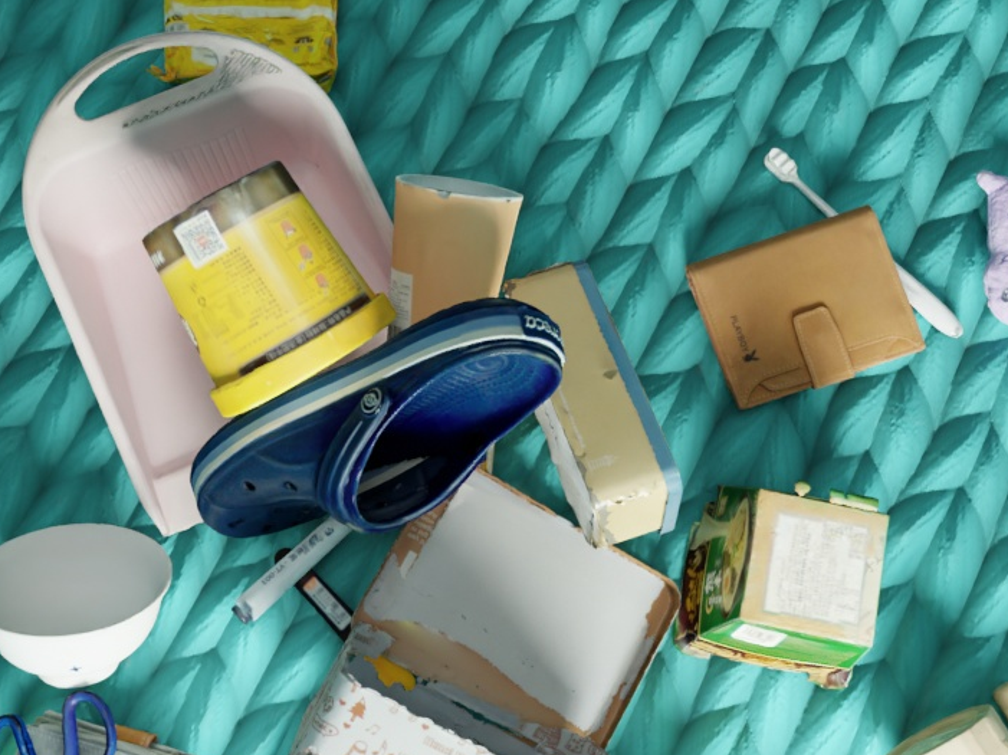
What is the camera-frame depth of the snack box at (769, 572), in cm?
80.0
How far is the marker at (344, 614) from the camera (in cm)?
83.1
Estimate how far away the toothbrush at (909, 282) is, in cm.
90.2
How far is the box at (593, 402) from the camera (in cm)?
81.3
